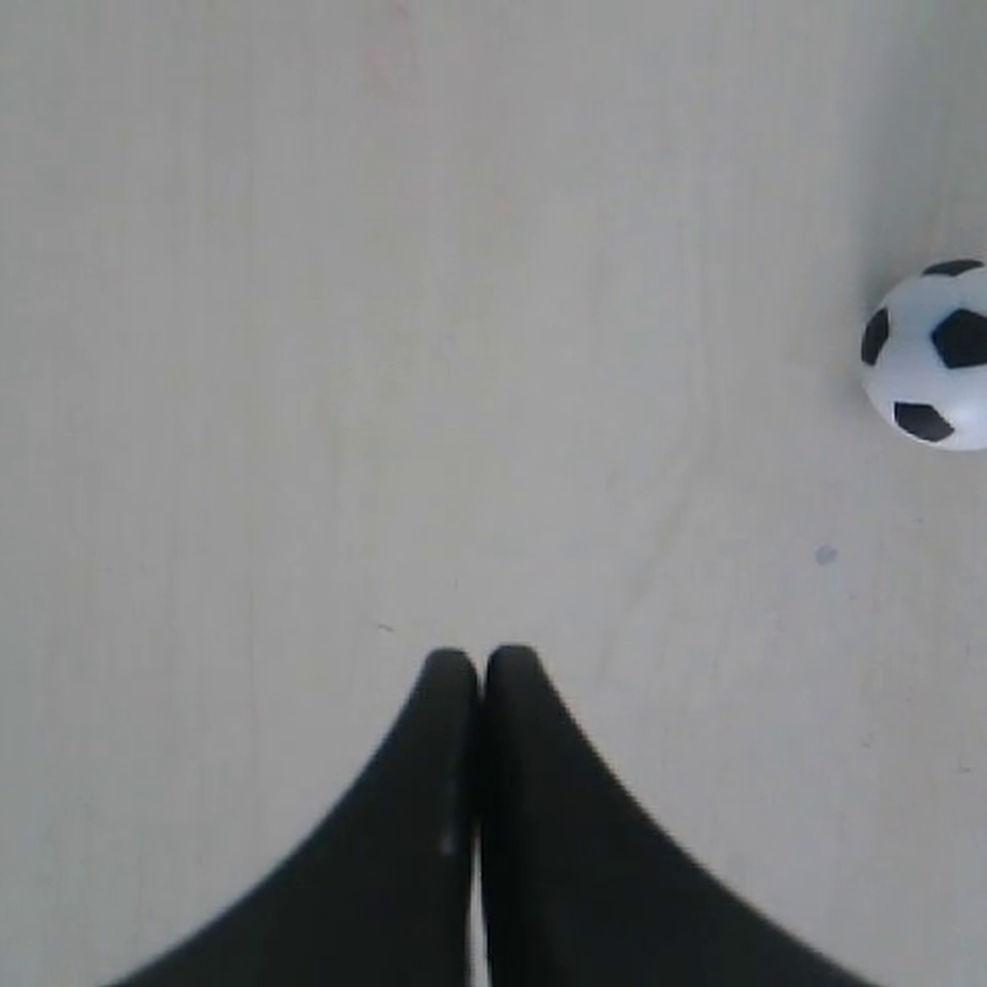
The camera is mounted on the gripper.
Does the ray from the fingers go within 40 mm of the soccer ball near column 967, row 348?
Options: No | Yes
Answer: No
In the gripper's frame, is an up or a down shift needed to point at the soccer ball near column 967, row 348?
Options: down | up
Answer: up
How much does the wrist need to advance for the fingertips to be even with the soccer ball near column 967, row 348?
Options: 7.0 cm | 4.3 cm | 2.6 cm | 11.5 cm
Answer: 7.0 cm
